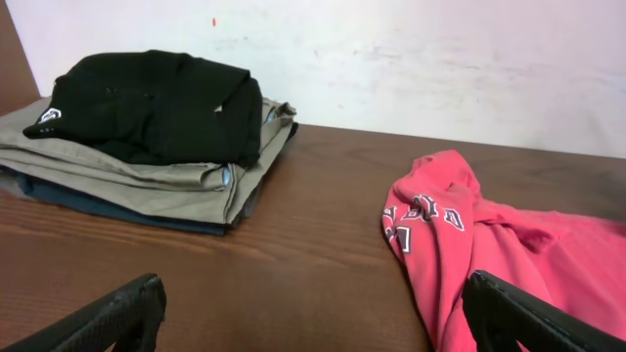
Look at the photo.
Point x=129, y=293 is at a depth of 77 millimeters.
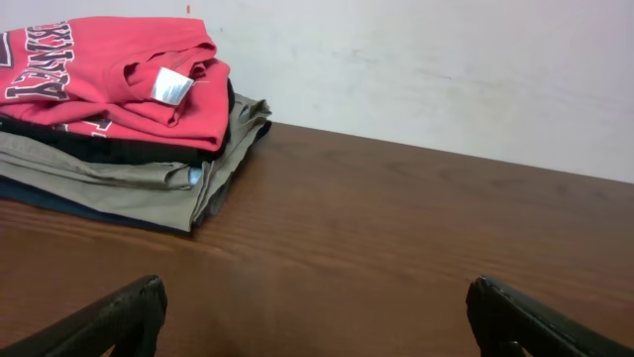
Point x=42, y=19 is at a depth of 522 millimeters.
